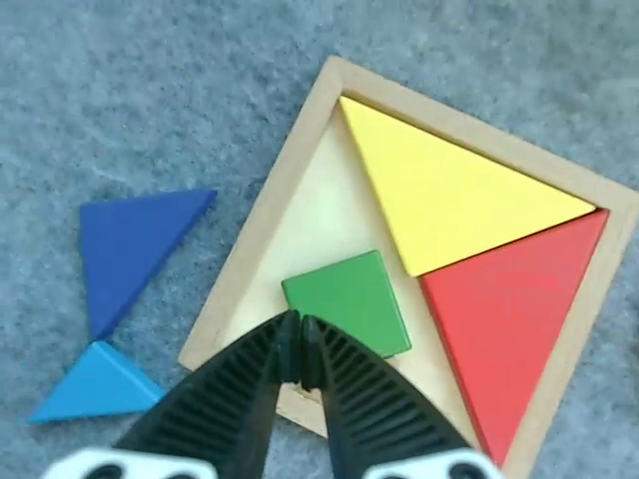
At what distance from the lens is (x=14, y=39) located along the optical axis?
0.172m

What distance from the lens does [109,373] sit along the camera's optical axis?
151 millimetres

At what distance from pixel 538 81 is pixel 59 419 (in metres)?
0.208

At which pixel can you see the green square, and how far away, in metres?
(348, 299), 0.153 metres

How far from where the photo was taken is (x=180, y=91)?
17.0cm

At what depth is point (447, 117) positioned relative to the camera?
16.2 cm

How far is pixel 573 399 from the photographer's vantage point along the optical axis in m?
0.158

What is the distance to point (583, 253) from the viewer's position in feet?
0.509

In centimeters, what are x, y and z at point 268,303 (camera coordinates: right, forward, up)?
(-2.2, 15.9, -2.3)

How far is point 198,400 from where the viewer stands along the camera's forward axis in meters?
0.088

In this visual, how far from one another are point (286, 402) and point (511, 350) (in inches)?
3.04

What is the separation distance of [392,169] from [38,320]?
13.7 cm

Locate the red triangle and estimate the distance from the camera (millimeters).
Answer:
(510, 309), 153 millimeters

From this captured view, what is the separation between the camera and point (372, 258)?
0.505 ft

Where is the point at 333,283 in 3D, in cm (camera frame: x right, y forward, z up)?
(0.1, 15.4, -1.5)

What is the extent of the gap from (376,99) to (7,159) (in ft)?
0.454

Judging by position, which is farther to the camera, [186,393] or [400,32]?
[400,32]

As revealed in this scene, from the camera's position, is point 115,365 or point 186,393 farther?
point 115,365

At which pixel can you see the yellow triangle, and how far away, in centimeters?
(449, 195), 15.7 centimeters

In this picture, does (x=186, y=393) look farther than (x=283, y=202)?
No
